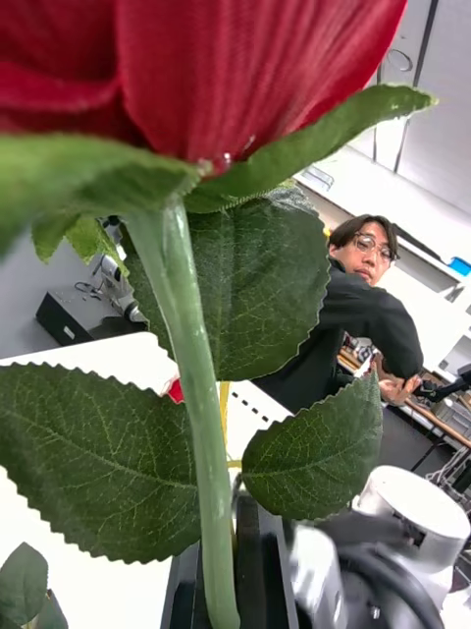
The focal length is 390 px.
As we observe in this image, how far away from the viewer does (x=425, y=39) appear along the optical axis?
290.0 centimetres

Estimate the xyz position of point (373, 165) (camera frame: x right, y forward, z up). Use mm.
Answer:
(2034, 5563, 2168)

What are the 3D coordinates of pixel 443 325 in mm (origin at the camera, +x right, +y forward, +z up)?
(1338, 2443, -71)

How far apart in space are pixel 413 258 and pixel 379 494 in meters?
5.855

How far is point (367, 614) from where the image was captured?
173 mm

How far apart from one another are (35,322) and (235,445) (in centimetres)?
189.2

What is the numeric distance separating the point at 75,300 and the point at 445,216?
16.530 feet

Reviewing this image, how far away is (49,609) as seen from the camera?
324 mm

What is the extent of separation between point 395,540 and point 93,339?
1967 millimetres

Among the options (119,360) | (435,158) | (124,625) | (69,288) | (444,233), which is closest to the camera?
(124,625)

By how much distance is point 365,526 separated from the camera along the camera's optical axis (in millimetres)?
222

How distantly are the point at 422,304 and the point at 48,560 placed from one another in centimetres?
257.5

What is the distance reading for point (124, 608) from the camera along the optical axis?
37.7cm

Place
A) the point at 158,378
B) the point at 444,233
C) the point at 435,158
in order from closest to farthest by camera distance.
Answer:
1. the point at 158,378
2. the point at 435,158
3. the point at 444,233

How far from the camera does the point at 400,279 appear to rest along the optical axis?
2569 mm

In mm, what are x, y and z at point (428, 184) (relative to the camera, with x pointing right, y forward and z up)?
(2653, 5199, 1776)

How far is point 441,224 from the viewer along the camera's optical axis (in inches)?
208.03

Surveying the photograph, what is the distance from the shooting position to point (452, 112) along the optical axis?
137.04 inches

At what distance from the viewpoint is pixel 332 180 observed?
5.755m

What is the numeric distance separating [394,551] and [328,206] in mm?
6004

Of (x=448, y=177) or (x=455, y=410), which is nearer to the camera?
(x=455, y=410)

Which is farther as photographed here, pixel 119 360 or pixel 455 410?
pixel 455 410
